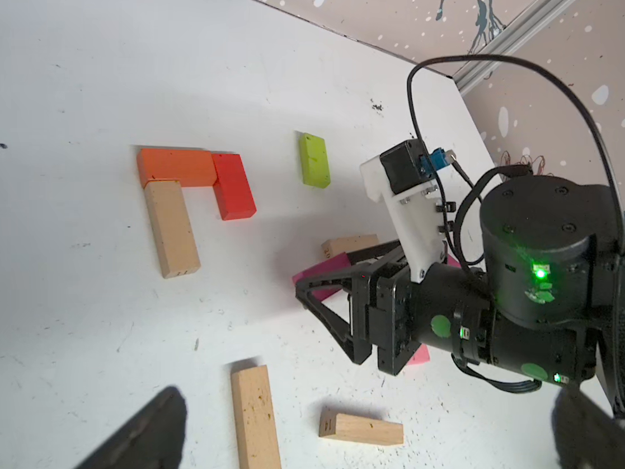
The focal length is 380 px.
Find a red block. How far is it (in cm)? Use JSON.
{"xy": [236, 205], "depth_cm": 35.2}
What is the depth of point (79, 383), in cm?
23.8
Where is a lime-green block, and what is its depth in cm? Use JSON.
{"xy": [311, 145], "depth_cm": 45.5}
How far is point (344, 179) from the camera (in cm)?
49.0
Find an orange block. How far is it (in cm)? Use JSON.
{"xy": [184, 165], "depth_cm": 33.6}
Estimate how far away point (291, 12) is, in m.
0.63
